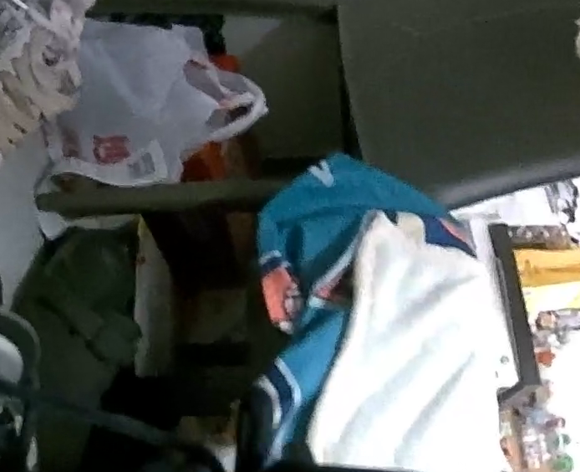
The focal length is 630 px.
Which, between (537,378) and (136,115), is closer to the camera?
(136,115)

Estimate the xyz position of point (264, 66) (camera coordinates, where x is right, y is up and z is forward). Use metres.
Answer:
(-0.040, 0.289, 1.028)

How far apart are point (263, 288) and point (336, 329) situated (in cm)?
7.6

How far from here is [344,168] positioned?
63.6 cm

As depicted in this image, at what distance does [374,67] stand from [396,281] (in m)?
0.372

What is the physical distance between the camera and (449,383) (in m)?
0.517

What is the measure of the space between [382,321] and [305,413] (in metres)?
0.103

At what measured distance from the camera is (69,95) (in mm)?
478

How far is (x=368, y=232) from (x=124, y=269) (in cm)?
27.3

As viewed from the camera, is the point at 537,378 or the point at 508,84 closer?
the point at 508,84

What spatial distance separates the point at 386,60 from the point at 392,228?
333 millimetres

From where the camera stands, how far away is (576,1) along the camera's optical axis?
0.779 meters

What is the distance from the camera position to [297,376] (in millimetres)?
476

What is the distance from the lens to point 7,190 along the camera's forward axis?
58.9 centimetres

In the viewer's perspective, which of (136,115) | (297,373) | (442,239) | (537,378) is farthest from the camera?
(537,378)

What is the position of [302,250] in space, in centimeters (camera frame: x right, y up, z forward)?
(1.1, -1.3, 56.3)

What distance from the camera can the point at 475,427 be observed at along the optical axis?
1.678 ft

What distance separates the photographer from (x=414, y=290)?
0.542 m

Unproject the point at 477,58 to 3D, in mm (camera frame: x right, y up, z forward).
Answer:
(245, 236, 761)

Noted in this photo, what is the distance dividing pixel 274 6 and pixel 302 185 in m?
0.425

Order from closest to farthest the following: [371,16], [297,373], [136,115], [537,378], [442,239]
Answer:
[297,373]
[442,239]
[136,115]
[371,16]
[537,378]

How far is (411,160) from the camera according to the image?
0.716 meters

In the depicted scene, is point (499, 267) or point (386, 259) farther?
point (499, 267)
